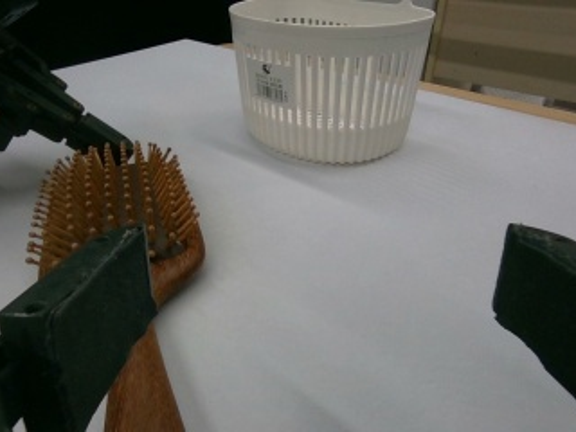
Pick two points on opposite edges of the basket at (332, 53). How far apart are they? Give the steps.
Physical span ≈ 13.6 cm
Edges: (240, 81), (418, 81)
Span in the image = 418 - 240 = 178 px
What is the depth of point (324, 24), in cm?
35.5
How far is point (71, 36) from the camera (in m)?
0.922
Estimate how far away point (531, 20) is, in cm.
118.2
